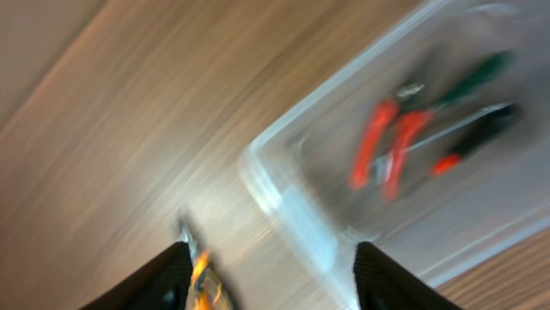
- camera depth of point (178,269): 3.3 inches
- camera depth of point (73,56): 15.3 inches
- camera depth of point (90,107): 15.4 inches
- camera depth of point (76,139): 15.7 inches
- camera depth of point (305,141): 13.0 inches
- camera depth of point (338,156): 12.7 inches
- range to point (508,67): 11.0 inches
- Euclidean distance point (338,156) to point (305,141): 1.6 inches
